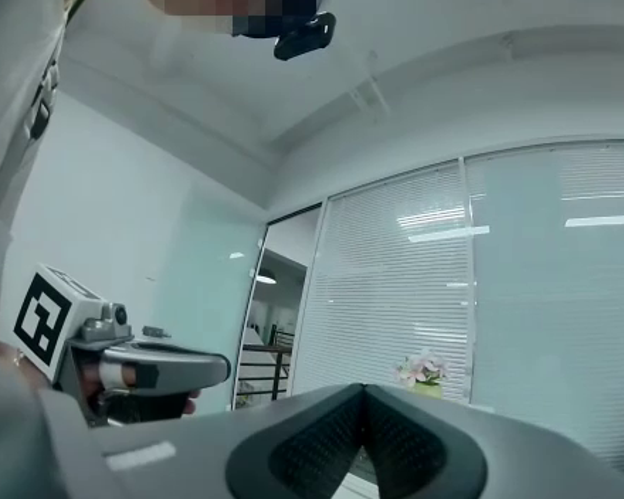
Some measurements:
<question>How far off is the spot at pixel 241,374 from whoever took this picture?</question>
<answer>about 211 cm</answer>
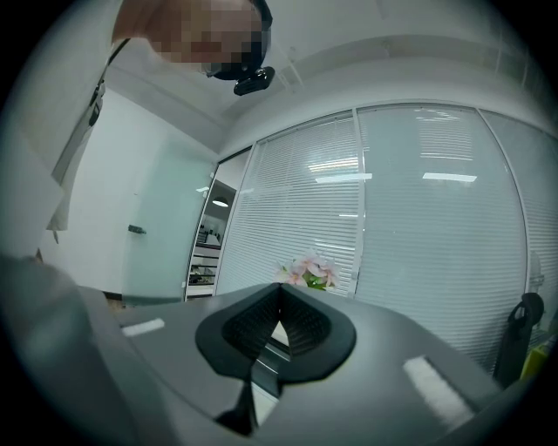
<question>How far off is the spot at pixel 276,163 from whoever took this picture?</question>
<answer>about 113 cm</answer>
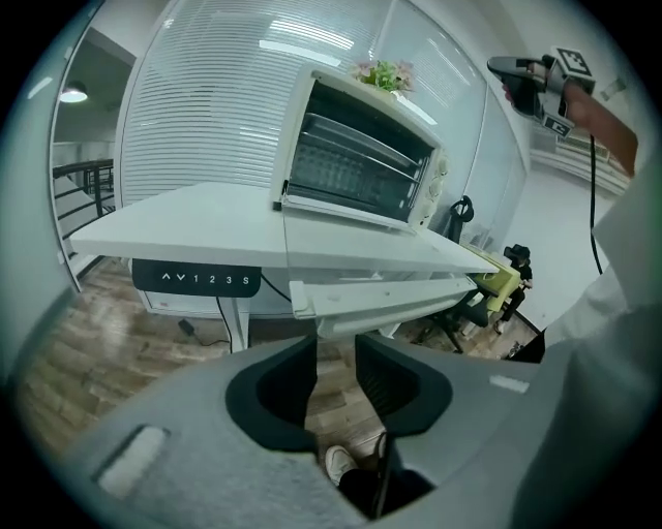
<question>How far off is the spot at pixel 373,186 from whoever took this picture?</question>
<answer>about 34 cm</answer>
